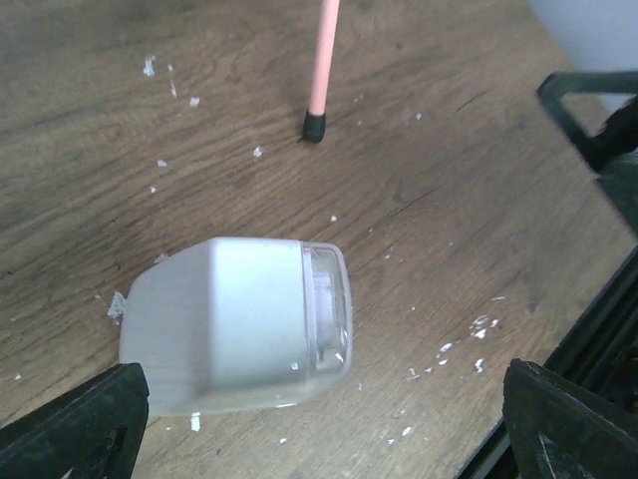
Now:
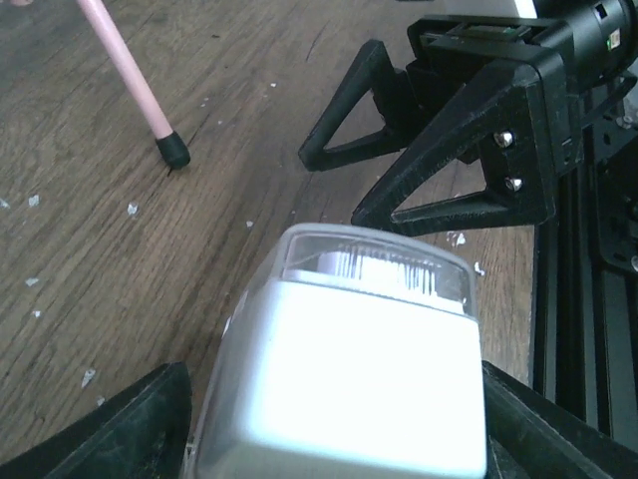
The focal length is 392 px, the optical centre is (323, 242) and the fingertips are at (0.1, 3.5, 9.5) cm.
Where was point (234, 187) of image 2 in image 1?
[340, 182]
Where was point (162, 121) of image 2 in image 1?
[322, 102]
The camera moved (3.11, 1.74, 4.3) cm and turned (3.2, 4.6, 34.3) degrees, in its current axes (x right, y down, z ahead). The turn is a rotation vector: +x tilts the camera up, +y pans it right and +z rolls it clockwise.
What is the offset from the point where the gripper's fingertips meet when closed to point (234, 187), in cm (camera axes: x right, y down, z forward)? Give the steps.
Same point in image 1: (340, 182)
Lens distortion: small
With the camera's turn undone = (340, 182) rotated by (-3.2, -4.6, -34.3) degrees = (280, 213)
Disparity in x = 280 - 234 = 46 px
Pixels from centre = 280 - 323 = -43 px
Depth = (focal length * move right - pixels from centre * move ahead) / disparity = (392 * 3.11 - (-43) * 4.3) / 46 = (1219.12 - (-184.9)) / 46 = 1404.02 / 46 = 30.5 cm
Right of the camera = (x - centre x) * depth / focal length = (234 - 323) * 30.5 / 392 = -6.9 cm
Down from the camera = (y - centre y) * depth / focal length = (187 - 242) * 30.5 / 392 = -4.3 cm
From the fingertips = (right, down, depth) - fingertips = (-6.9, -4.3, 30.5) - (0.1, 3.5, 9.5) = (-7.0, -7.8, 21.0) cm
Would closing now pinch that exact spot? no
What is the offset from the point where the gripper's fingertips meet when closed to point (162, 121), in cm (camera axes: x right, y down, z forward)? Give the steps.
Same point in image 1: (322, 102)
Lens distortion: small
With the camera's turn undone = (322, 102) rotated by (-3.2, -4.6, -34.3) degrees = (220, 157)
Disparity in x = 220 - 162 = 58 px
Pixels from centre = 220 - 323 = -103 px
Depth = (focal length * move right - pixels from centre * move ahead) / disparity = (392 * 3.11 - (-103) * 4.3) / 58 = (1219.12 - (-442.9)) / 58 = 1662.02 / 58 = 28.7 cm
Right of the camera: about -11.8 cm
Down from the camera: about -9.0 cm
From the fingertips = (right, down, depth) - fingertips = (-11.8, -9.0, 28.7) - (0.1, 3.5, 9.5) = (-11.9, -12.5, 19.2) cm
Would closing now pinch that exact spot? no
